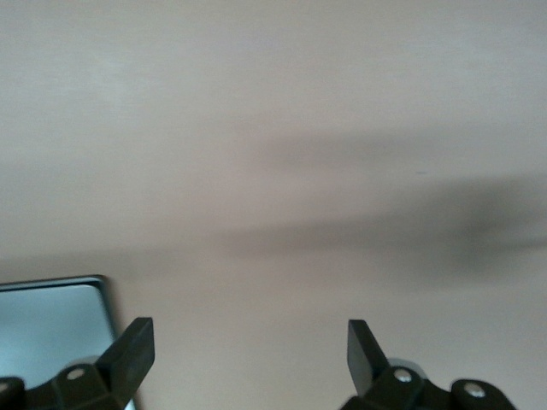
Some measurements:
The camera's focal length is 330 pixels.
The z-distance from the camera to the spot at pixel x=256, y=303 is 36cm.
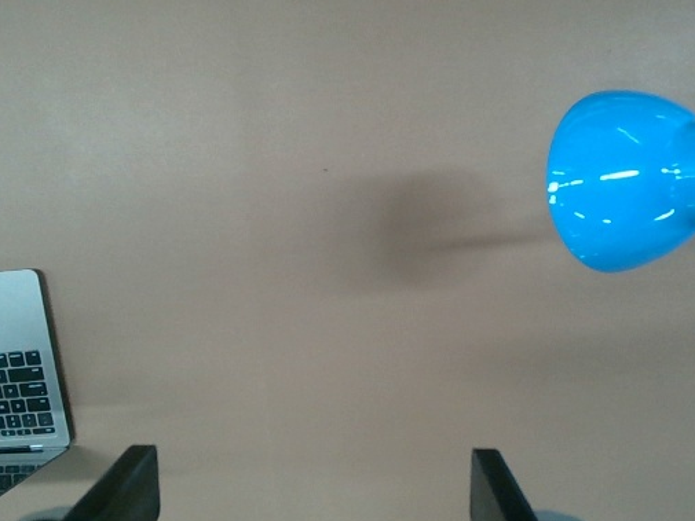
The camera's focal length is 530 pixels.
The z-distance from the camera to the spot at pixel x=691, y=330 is 57cm.
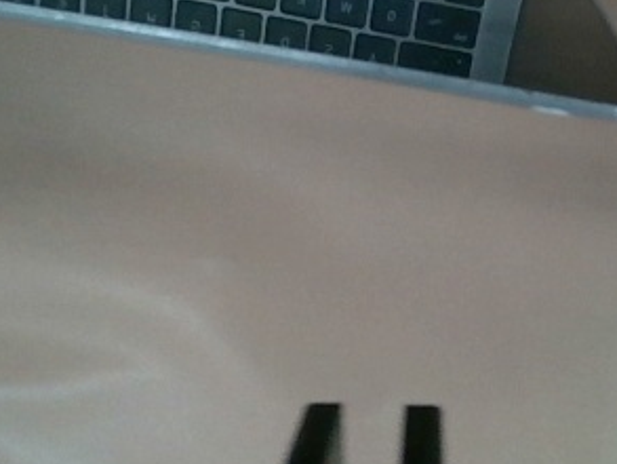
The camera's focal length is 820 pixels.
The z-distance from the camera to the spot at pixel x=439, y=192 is 41cm.
